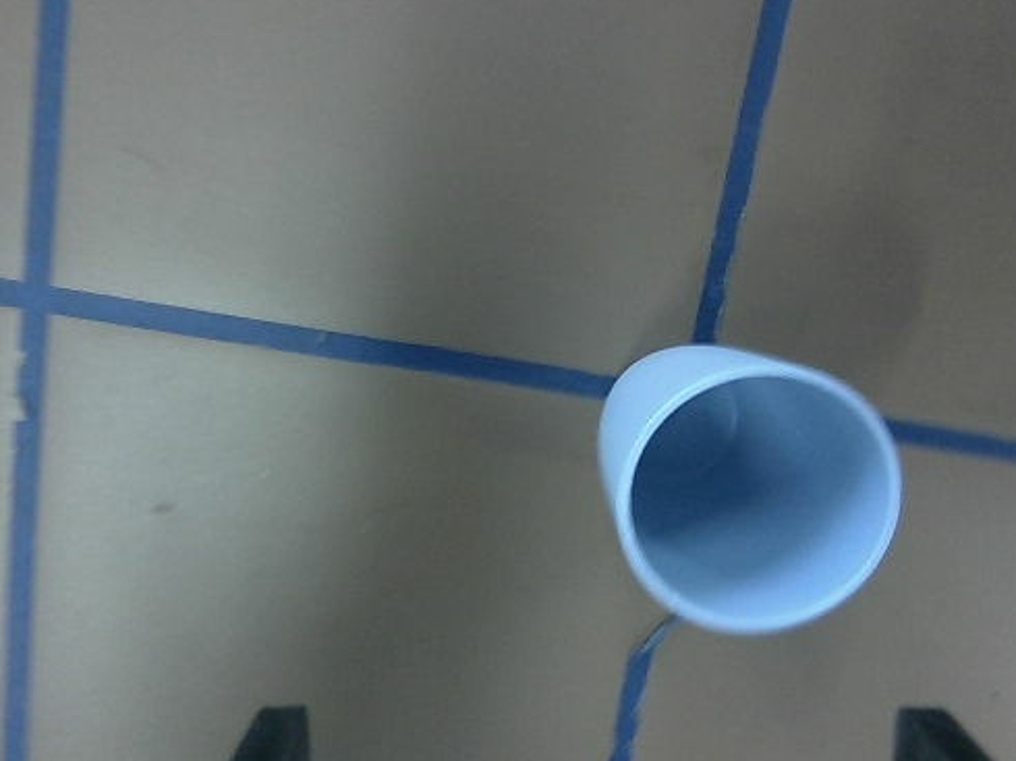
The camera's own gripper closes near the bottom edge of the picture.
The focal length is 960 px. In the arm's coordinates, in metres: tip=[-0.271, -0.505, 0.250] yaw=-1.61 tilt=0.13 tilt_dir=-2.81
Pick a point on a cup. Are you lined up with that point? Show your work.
Cup: at (755, 490)
Going straight down, the gripper lands at: (521, 389)
Offset right in the image ≈ 0.089 m
Offset up in the image ≈ -0.032 m
Image right, in the arm's axes = (cos(yaw), sin(yaw)) = (cos(-1.61), sin(-1.61)) = (-0.039, -0.999)
Image up, in the arm's axes = (-sin(yaw), cos(yaw)) = (0.999, -0.039)
Move = offset right * image right + offset up * image up = 0.089 * (-0.039, -0.999) + (-0.032) * (0.999, -0.039) = (-0.035, -0.088) m
Goal = tip + move = (-0.271, -0.505) + (-0.035, -0.088) = (-0.306, -0.593) m
Length of the move = sqrt((-0.035)^2 + (-0.088)^2) = 0.095 m
Lined up (within 0.02 m)? 0.095 >= 0.02, so no
